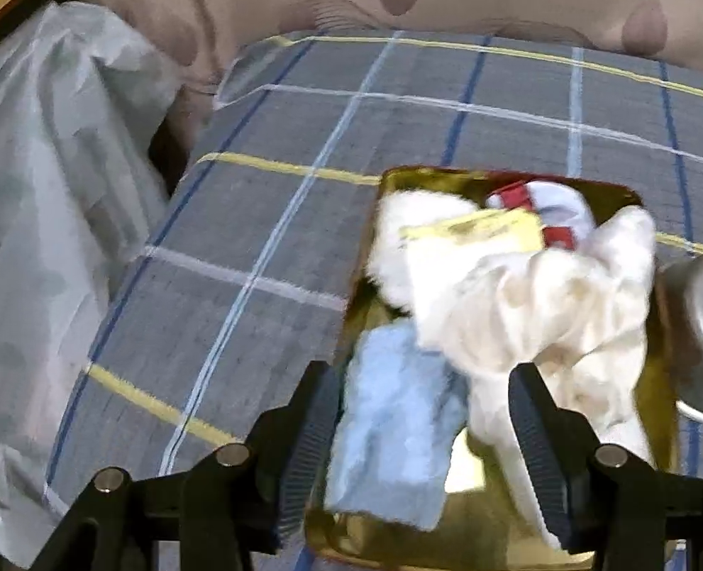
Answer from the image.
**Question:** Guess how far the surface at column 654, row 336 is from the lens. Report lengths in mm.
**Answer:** Approximately 196mm.

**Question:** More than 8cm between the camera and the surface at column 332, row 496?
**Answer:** Yes.

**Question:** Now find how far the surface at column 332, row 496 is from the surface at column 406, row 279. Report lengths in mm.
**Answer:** Approximately 125mm.

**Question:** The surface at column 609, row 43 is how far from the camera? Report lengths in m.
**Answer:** Approximately 0.362m.

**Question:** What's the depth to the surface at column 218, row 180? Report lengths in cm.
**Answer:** Approximately 36.2cm.

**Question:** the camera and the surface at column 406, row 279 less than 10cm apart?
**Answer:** No.

